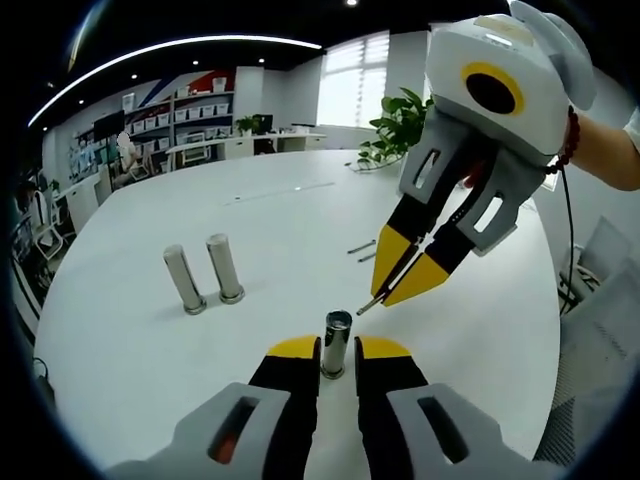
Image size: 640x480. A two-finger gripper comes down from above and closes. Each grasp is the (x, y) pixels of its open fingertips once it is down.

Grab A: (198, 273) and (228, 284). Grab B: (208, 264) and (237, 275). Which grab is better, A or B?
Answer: B

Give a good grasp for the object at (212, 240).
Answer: [[199, 271], [248, 263]]

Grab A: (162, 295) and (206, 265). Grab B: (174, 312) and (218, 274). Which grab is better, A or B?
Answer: A

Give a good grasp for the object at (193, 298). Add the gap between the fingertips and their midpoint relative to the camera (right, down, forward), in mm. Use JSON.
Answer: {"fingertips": [[164, 286], [202, 271]], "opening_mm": 41, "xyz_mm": [-132, 31, 148]}

